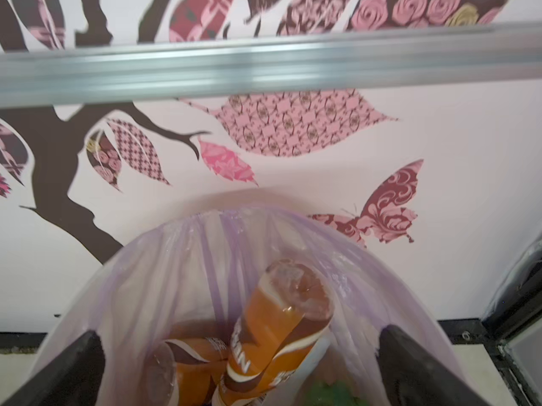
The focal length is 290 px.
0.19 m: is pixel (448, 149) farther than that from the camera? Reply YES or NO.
YES.
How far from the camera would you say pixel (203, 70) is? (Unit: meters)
0.191 m.
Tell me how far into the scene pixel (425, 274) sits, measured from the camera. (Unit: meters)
0.476 m.
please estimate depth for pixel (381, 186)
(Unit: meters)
0.348 m.
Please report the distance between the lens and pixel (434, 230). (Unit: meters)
0.414 m.
